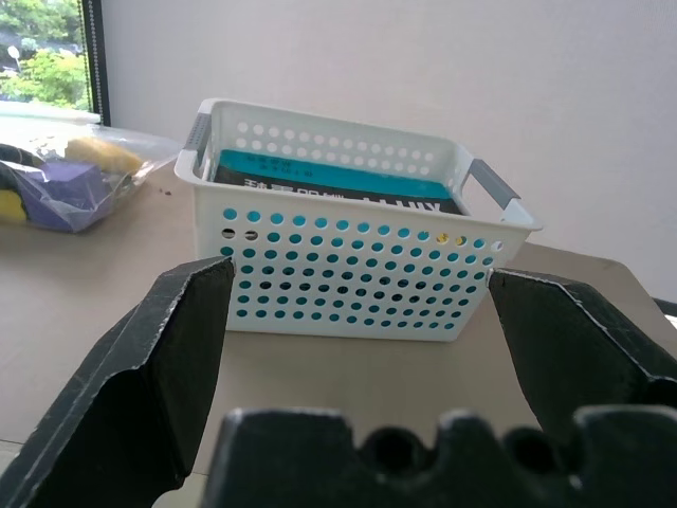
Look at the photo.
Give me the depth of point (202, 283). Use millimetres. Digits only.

78

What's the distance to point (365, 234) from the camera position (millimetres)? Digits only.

270

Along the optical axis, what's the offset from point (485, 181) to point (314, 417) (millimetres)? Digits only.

-297

